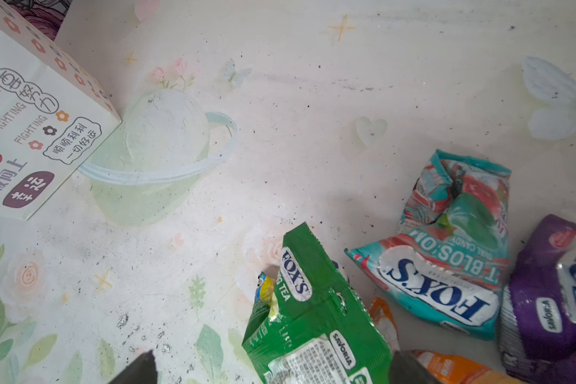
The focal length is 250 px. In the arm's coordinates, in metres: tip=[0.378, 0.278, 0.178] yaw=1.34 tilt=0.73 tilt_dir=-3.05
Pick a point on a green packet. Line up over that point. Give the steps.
Green packet: at (316, 347)
Spot straight below the gripper: (301, 332)
Gap right in the picture: about 0.008 m
Gap up in the picture: about -0.008 m
Picture right, in the arm's axes = (cos(yaw), sin(yaw)) = (cos(1.34), sin(1.34)) = (0.229, 0.973)
Picture up, in the arm's axes = (-sin(yaw), cos(yaw)) = (-0.973, 0.229)
Move = gap right * picture right + gap up * picture up = 0.008 * (0.229, 0.973) + (-0.008) * (-0.973, 0.229) = (0.010, 0.006) m
New position = tip + move = (0.378, 0.278) + (0.010, 0.006) = (0.388, 0.284) m
Length of the move = sqrt(0.010^2 + 0.006^2) = 0.012 m
Lined up already (within 0.02 m)? 0.012 < 0.02, so yes
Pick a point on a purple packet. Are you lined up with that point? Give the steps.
Purple packet: at (568, 293)
Spot straight below the gripper: (301, 332)
Gap right in the picture: about 0.174 m
Gap up in the picture: about 0.023 m
Picture right, in the arm's axes = (cos(yaw), sin(yaw)) = (cos(1.34), sin(1.34)) = (0.229, 0.973)
Picture up, in the arm's axes = (-sin(yaw), cos(yaw)) = (-0.973, 0.229)
Move = gap right * picture right + gap up * picture up = 0.174 * (0.229, 0.973) + 0.023 * (-0.973, 0.229) = (0.017, 0.175) m
New position = tip + move = (0.378, 0.278) + (0.017, 0.175) = (0.395, 0.453) m
Length of the move = sqrt(0.017^2 + 0.175^2) = 0.176 m
Lined up (within 0.02 m)? 0.176 >= 0.02, so no
